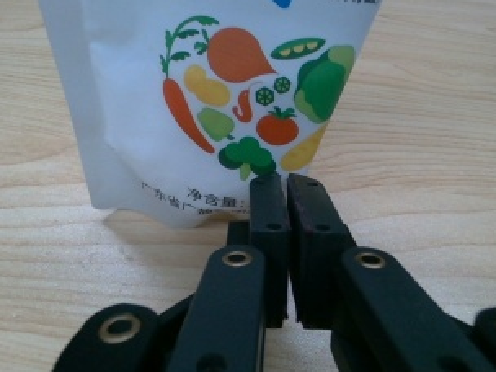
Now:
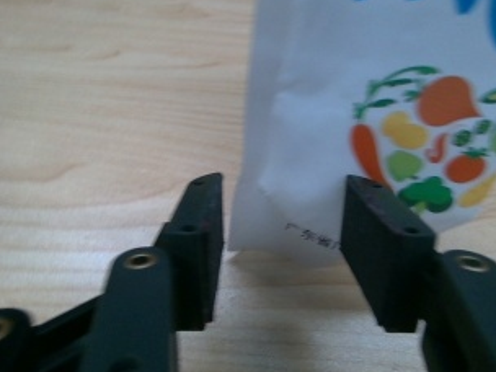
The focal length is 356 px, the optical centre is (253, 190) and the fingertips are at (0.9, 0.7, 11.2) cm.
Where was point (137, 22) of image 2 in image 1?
out of view
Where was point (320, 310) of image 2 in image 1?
[177, 268]
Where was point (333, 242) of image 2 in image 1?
[181, 203]
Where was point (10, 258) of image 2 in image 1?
out of view
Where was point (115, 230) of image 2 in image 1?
out of view
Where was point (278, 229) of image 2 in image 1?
[135, 188]
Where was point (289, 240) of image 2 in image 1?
[148, 200]
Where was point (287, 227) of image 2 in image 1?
[143, 186]
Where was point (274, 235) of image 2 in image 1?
[134, 195]
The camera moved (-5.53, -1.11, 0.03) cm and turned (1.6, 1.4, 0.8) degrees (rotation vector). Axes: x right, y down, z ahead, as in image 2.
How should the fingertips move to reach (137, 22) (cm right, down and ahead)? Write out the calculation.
In image 1: out of view, so can't triangulate
Depth by eye ~ 25.1 cm
Right of the camera ~ -8.2 cm
Down from the camera ~ -12.0 cm
Offset = (right, down, depth) - fingertips = (-8.2, -12.0, 25.1) - (0.9, 0.7, 11.2) = (-9.1, -12.7, 13.9) cm
If I closed now, would that point be between the fingertips? no
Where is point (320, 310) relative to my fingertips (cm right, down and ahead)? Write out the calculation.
In image 1: (177, 268)
Lens distortion: small
With the camera's turn undone = (177, 268) rotated by (-1.6, -1.4, -0.8) degrees = (169, 280)
Parallax in x = 169 - 320 = -151 px
Pixels from centre = 169 - 253 = -84 px
Depth = (focal length * move right - pixels from centre * move ahead) / parallax = (356 * (-5.53) - (-84) * 0.03) / (-151) = (-1968.68 - (-2.52)) / (-151) = -1966.16 / (-151) = 13.0 cm
Right of the camera = (x - centre x) * depth / focal length = (320 - 253) * 13.0 / 356 = 2.4 cm
Down from the camera = (y - centre y) * depth / focal length = (310 - 190) * 13.0 / 356 = 4.4 cm
Offset = (right, down, depth) - fingertips = (2.4, 4.4, 13.0) - (0.9, 0.7, 11.2) = (1.5, 3.7, 1.8) cm
If I closed now, would that point be between the fingertips? no
